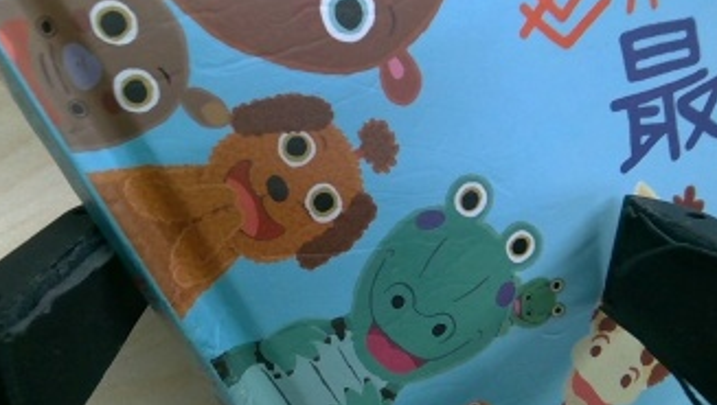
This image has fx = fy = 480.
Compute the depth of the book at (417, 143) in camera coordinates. ~0.079 meters
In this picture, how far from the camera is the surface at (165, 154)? ~0.069 meters
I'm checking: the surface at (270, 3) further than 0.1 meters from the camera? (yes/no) no
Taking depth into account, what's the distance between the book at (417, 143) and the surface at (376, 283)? ~0.024 meters
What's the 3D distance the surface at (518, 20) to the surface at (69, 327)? ~0.080 meters
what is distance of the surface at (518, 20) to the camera ~0.076 meters
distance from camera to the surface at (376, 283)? ~0.081 meters
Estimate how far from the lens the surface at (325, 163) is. ~0.075 meters
